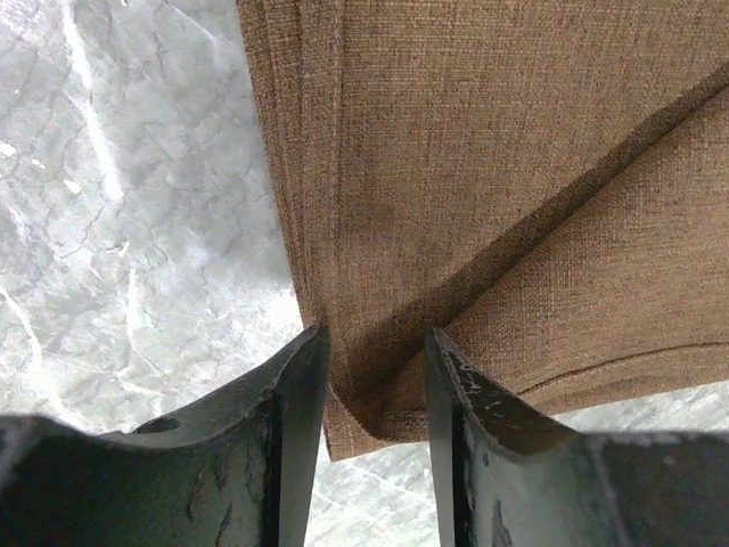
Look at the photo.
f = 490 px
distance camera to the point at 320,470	20.5 centimeters.
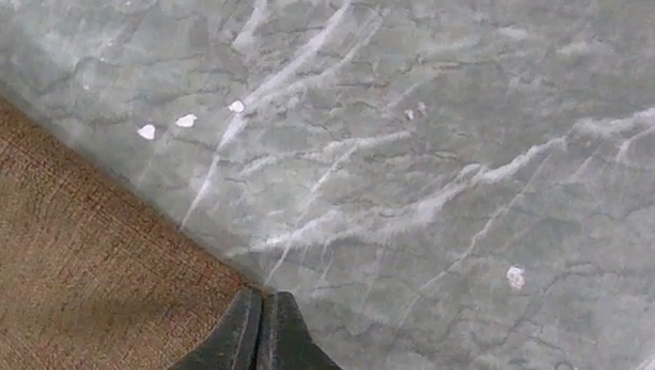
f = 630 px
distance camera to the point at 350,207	14.7 centimeters.
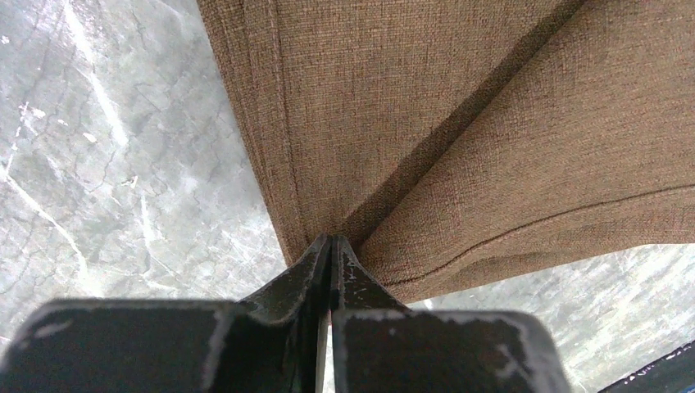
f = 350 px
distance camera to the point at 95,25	10.8 centimeters.
